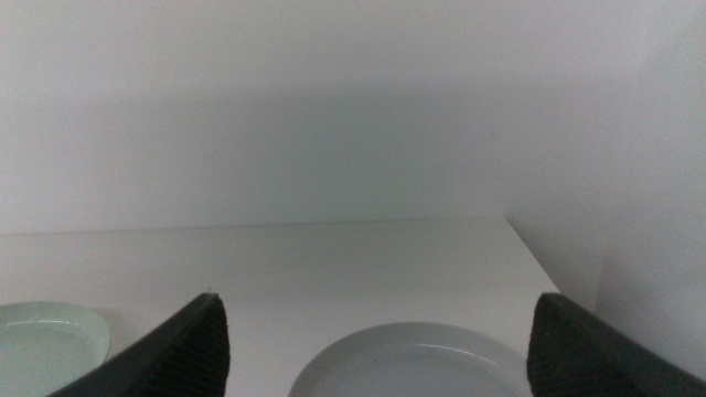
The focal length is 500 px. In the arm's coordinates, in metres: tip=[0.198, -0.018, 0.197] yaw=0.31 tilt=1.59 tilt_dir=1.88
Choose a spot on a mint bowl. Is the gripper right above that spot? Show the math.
Mint bowl: pixel (50, 342)
Where the gripper would land: below the picture
Offset right in the picture ~ -0.273 m
Offset up in the picture ~ 0.264 m
Picture right, in the arm's axes = (cos(yaw), sin(yaw)) = (cos(0.31), sin(0.31)) = (0.952, 0.305)
Picture up, in the arm's axes = (-sin(yaw), cos(yaw)) = (-0.305, 0.952)
Move = offset right * picture right + offset up * picture up = -0.273 * (0.952, 0.305) + 0.264 * (-0.305, 0.952) = (-0.340, 0.168) m
Target = tip + move = (0.198, -0.018) + (-0.340, 0.168) = (-0.142, 0.150) m
Distance to move = sqrt((-0.340)**2 + 0.168**2) = 0.379 m
Lined up (within 0.02 m)? 0.379 >= 0.02, so no
